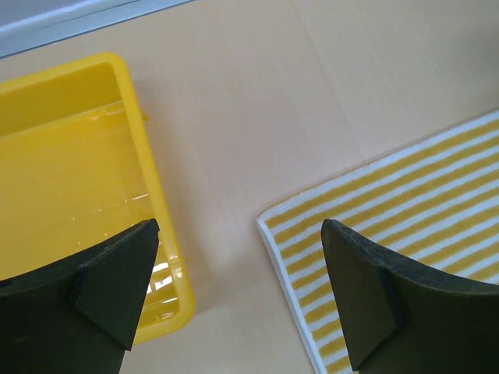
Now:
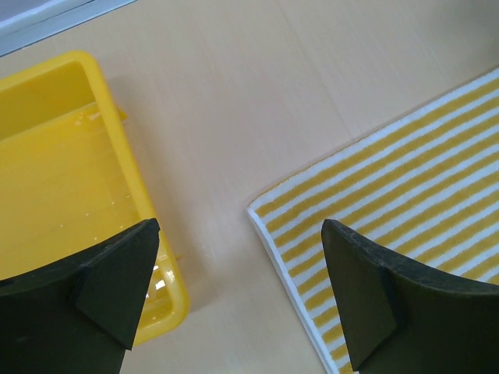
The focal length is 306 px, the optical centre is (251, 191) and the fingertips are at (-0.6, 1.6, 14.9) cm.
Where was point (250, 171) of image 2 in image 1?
[263, 182]
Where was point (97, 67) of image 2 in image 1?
[127, 69]
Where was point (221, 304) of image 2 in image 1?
[224, 308]
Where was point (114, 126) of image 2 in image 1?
[137, 126]
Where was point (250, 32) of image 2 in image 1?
[272, 46]
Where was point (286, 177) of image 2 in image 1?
[297, 191]
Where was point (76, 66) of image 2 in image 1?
[106, 67]
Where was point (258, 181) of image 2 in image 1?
[269, 193]
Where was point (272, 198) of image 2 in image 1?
[282, 211]
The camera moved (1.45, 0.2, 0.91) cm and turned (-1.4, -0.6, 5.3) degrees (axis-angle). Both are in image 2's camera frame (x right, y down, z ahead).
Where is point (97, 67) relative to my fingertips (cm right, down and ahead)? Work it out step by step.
Same point in image 1: (127, 69)
Lens distortion: small
Without the rotation = (127, 69) rotated by (1.4, 0.6, -5.3) degrees = (118, 73)
Parallax in x = 118 − 97 = 21 px
Pixels from centre = 118 − 251 = -133 px
Depth = (focal length × move right − pixels from centre × move ahead) / parallax = (306 × 1.45 − (-133) × 0.91) / 21 = (443.7 − (-121.03)) / 21 = 564.73 / 21 = 26.9 cm
Right of the camera ≈ -13.7 cm
Down from the camera ≈ -11.0 cm
Offset = (right, down, depth) − fingertips = (-13.7, -11.0, 26.9) − (-0.6, 1.6, 14.9) = (-13.1, -12.6, 12.0) cm
Would closing now pinch that exact spot? no
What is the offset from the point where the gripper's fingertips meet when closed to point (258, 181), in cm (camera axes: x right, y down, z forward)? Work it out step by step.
Same point in image 1: (269, 193)
Lens distortion: small
Without the rotation = (269, 193) rotated by (1.4, 0.6, -5.3) degrees = (272, 184)
Parallax in x = 272 − 258 = 14 px
Pixels from centre = 272 − 251 = 21 px
Depth = (focal length × move right − pixels from centre × move ahead) / parallax = (306 × 1.45 − 21 × 0.91) / 14 = (443.7 − 19.11) / 14 = 424.59 / 14 = 30.3 cm
Right of the camera = (x − centre x) × depth / focal length = (258 − 251) × 30.3 / 306 = 0.7 cm
Down from the camera = (y − centre y) × depth / focal length = (181 − 191) × 30.3 / 306 = -1.0 cm
Offset = (right, down, depth) − fingertips = (0.7, -1.0, 30.3) − (-0.6, 1.6, 14.9) = (1.3, -2.6, 15.4) cm
Would closing now pinch that exact spot? no
